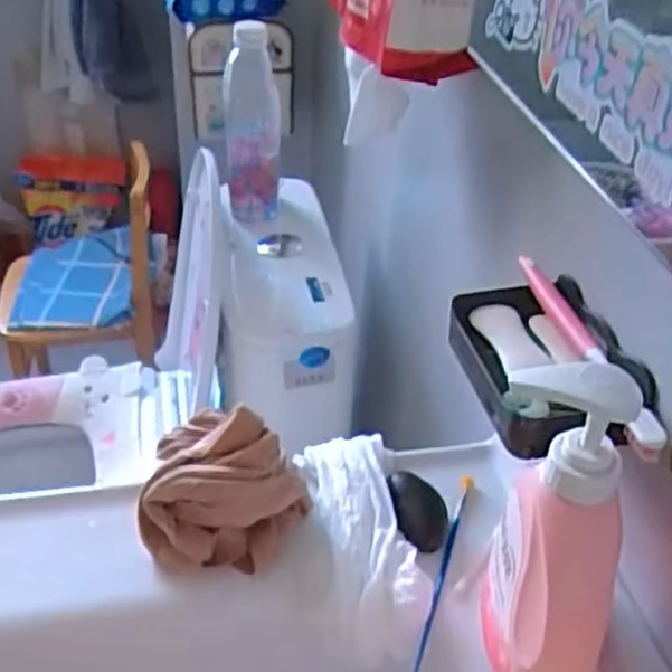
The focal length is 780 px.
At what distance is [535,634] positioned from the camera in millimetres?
421

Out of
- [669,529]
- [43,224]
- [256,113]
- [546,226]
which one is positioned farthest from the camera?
[43,224]

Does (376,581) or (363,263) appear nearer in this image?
(376,581)

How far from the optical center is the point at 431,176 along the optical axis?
1.16 meters

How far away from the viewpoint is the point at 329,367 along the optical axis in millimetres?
906

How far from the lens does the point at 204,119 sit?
148.5 cm

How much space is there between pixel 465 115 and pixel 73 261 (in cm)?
106.2

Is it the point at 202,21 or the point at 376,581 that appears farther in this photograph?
the point at 202,21

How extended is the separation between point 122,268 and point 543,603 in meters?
1.45

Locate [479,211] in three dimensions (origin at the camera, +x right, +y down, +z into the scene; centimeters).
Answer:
(21.6, -18.8, 117.9)

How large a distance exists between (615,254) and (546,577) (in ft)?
2.67

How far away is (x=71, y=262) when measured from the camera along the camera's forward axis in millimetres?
1745

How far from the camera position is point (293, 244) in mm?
1033

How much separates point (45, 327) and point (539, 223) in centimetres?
102.3

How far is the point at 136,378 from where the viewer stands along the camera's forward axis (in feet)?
4.32

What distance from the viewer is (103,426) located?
1282mm

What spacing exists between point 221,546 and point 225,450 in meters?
0.06

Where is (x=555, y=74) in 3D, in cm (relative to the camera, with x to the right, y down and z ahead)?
(8.1, -9.7, 28.8)

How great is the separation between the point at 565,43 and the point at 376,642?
374 mm

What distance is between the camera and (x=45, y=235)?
7.625 ft

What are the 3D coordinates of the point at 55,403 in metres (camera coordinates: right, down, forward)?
(-0.464, 0.111, 1.292)

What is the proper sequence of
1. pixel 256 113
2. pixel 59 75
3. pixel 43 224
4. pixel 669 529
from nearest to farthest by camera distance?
pixel 669 529 < pixel 256 113 < pixel 59 75 < pixel 43 224
